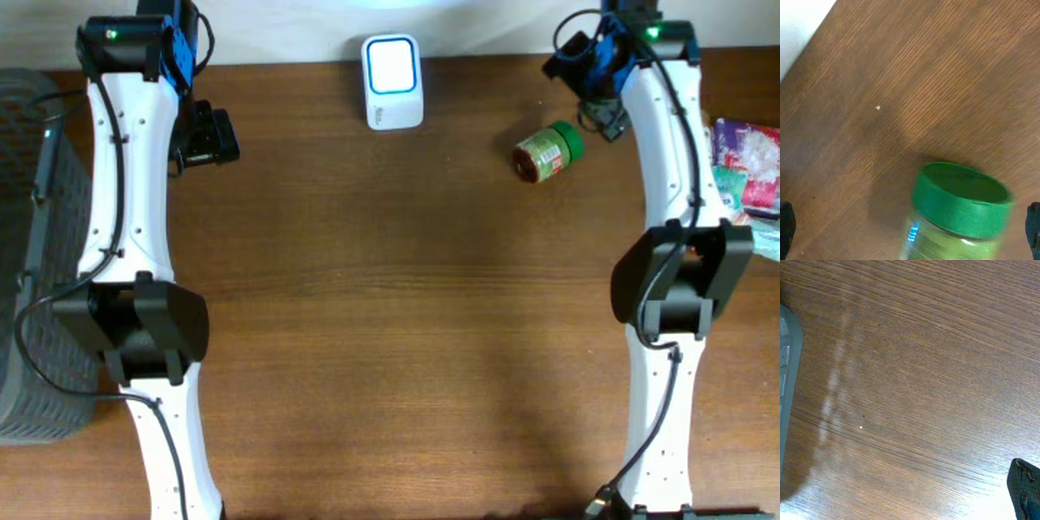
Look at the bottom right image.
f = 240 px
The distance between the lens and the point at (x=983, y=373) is 25.6 centimetres.
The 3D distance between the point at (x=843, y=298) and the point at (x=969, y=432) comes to 20.7 centimetres.
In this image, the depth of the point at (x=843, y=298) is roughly 25.3 centimetres.
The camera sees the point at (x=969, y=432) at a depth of 27.5 centimetres.
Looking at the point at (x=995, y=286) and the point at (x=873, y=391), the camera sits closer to the point at (x=995, y=286).
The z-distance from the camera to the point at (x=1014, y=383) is 25.5 centimetres.
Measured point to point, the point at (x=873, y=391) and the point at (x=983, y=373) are 12.5 centimetres apart.
